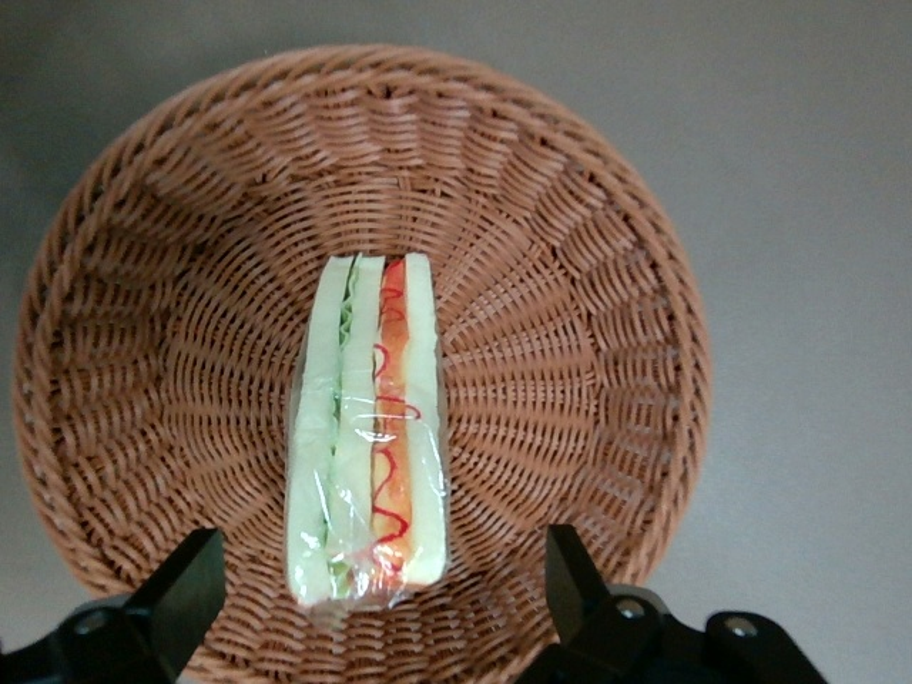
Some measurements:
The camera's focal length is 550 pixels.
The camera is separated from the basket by 0.265 m.
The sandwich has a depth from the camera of 0.190 m.
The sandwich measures 0.053 m across.
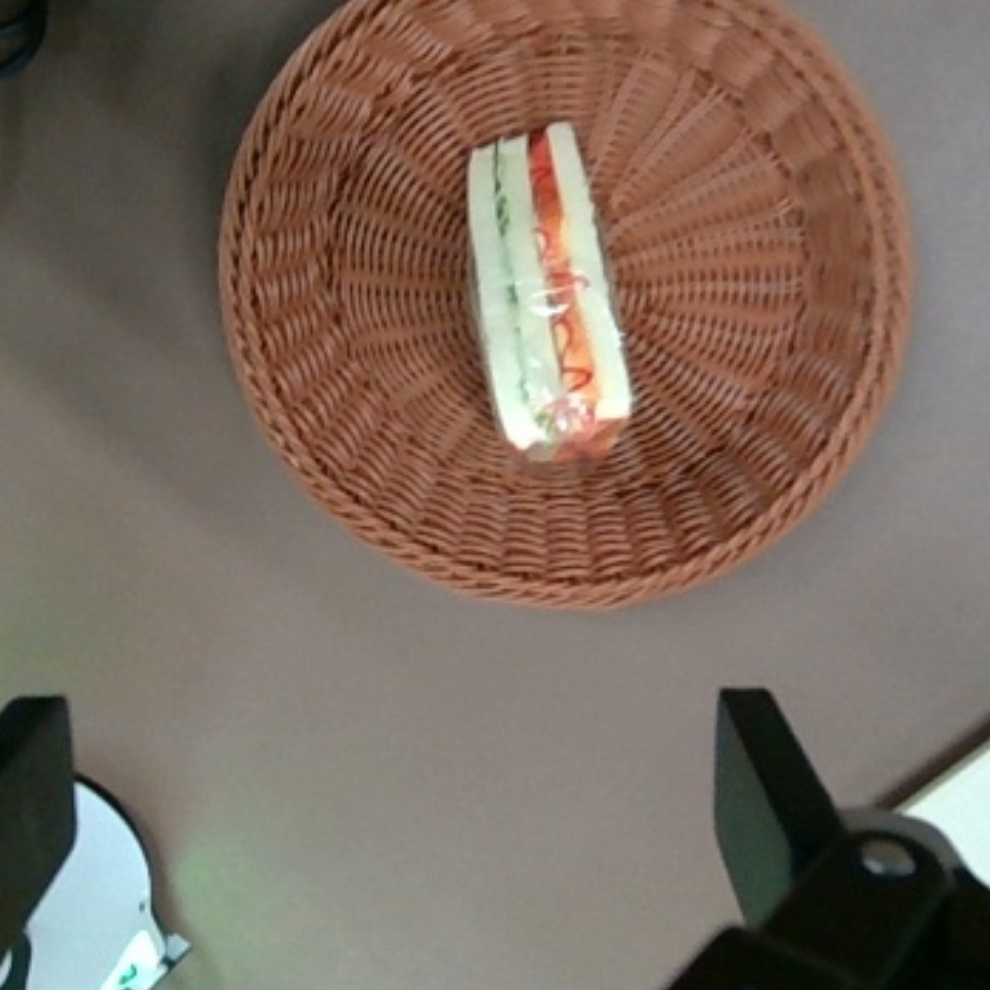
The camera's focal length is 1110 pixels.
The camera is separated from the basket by 0.486 m.
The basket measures 0.290 m across.
